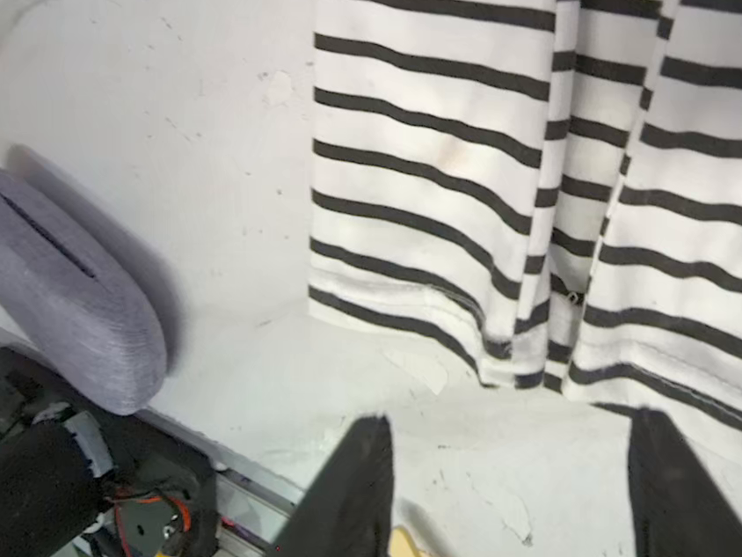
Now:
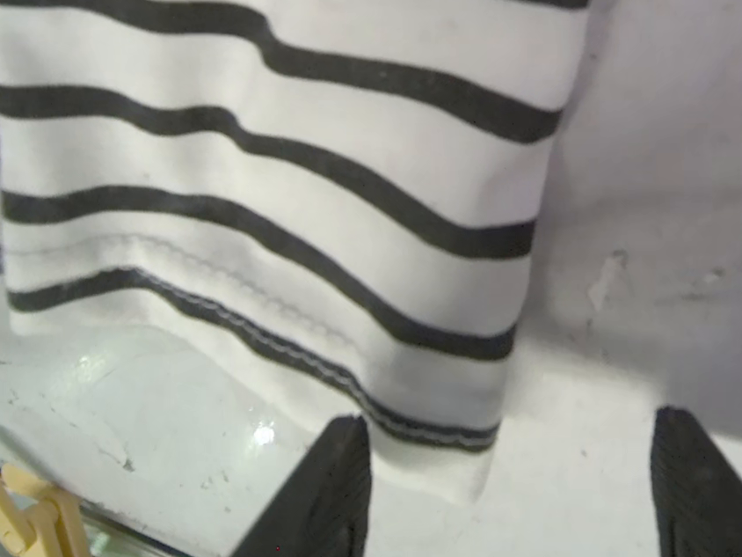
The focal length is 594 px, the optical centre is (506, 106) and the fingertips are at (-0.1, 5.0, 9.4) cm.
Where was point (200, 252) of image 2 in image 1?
[678, 354]
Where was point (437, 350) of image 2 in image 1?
out of view
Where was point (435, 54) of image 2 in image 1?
out of view
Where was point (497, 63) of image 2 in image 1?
out of view
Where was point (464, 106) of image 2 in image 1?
out of view
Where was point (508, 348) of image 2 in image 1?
out of view
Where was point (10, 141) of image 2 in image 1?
[603, 277]
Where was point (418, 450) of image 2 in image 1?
out of view
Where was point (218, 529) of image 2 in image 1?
out of view
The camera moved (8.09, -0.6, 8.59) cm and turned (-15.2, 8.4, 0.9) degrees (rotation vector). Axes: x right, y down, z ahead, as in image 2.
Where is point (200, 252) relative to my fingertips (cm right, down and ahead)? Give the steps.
In image 1: (678, 354)
Lens distortion: small
Corrected for the turn = (678, 354) rotated by (15.2, -8.4, -0.9) degrees = (580, 177)
Shift in x = 580 - 200 = 380 px
Pixels from centre = 580 - 506 = 74 px
Depth = (focal length × move right - pixels from centre × move ahead) / shift = (594 × 8.09 - 74 × 8.59) / 380 = (4805.46 - 635.66) / 380 = 4169.8 / 380 = 11.0 cm
Right of the camera ≈ -5.7 cm
Down from the camera ≈ 2.5 cm
Offset = (right, down, depth) - fingertips = (-5.7, 2.5, 11.0) - (-0.1, 5.0, 9.4) = (-5.6, -2.5, 1.6) cm
Between the fingers? no
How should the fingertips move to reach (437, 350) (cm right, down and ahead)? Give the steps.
In image 1: out of view, so can't triangulate
Depth ≈ 9.2 cm
Right of the camera ≈ -1.1 cm
Down from the camera ≈ 3.5 cm
Offset = (right, down, depth) - fingertips = (-1.1, 3.5, 9.2) - (-0.1, 5.0, 9.4) = (-1.0, -1.5, -0.2) cm
Between the fingers? maybe
